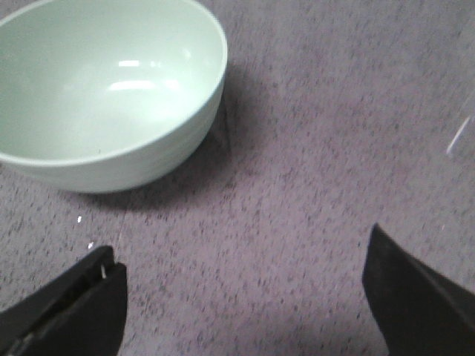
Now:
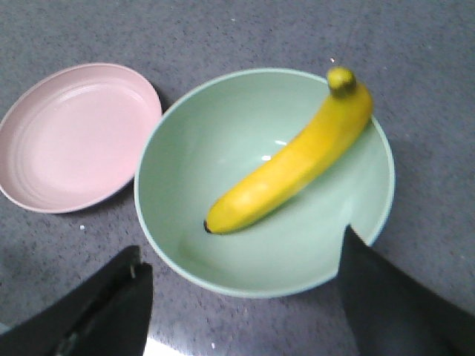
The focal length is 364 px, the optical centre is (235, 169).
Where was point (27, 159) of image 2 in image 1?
out of view
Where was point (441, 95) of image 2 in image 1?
[273, 23]
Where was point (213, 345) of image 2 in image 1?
hidden
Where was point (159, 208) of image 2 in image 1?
out of view
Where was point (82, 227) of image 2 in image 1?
out of view
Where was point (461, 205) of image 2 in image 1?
[307, 96]
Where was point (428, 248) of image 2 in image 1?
[288, 134]
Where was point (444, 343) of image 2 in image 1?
on the gripper
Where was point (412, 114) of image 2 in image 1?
[252, 41]
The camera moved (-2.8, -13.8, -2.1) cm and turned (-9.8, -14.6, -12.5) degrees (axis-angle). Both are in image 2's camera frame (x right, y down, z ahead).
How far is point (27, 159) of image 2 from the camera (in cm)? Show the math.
In image 1: out of view, so can't triangulate
Depth ≈ 43.1 cm
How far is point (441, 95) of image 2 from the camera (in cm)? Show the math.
In image 1: (273, 23)
Lens distortion: small
Corrected for the turn = (273, 23) rotated by (9.8, 14.6, 12.5) degrees = (424, -45)
Disparity in y = -45 − 95 = -140 px
Pixels from centre = -45 − 169 = -214 px
Depth = (focal length × move down − pixels from centre × move ahead) ÷ disparity = (364 × (-13.8) − (-214) × (-2.1)) ÷ (-140) = (-5023.2 − 449.4) ÷ (-140) = -5472.6 ÷ (-140) = 39.1 cm
